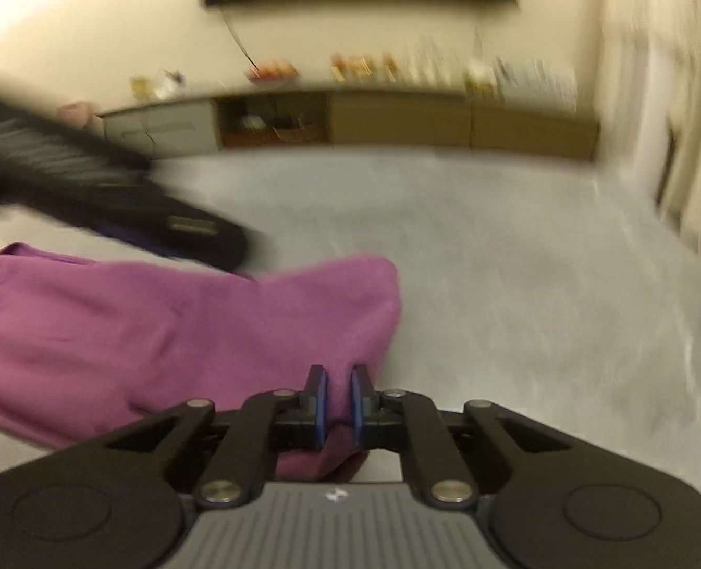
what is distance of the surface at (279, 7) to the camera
148.0 cm
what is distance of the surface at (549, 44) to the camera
147.1 cm
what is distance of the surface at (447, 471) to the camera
6.1 cm
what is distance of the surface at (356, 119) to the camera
145.6 cm
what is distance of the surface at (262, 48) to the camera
160.7 cm
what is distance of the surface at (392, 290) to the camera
18.8 cm
